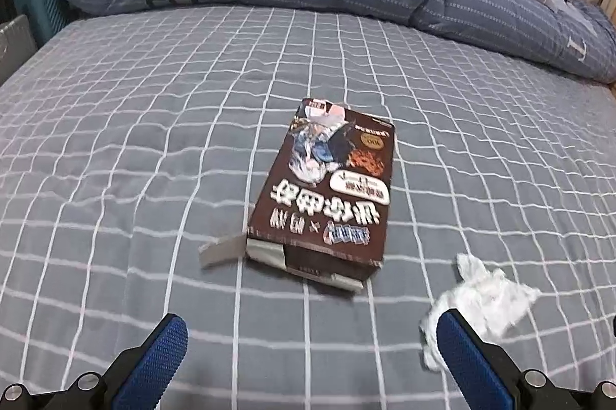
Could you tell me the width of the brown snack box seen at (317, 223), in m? approx. 0.089 metres
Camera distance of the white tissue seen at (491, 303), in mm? approx. 200 millimetres
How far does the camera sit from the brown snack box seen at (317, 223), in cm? approx. 20.2 centimetres
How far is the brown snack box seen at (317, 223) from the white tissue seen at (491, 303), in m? approx. 0.143 metres
